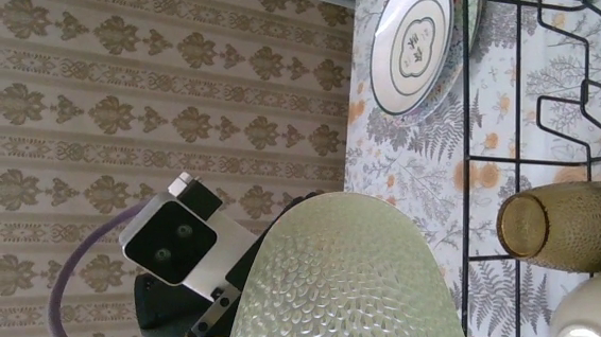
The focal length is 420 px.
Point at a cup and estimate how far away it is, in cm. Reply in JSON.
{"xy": [571, 226], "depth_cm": 28.2}
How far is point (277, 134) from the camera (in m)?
0.857
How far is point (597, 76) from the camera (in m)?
0.362
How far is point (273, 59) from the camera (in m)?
0.846
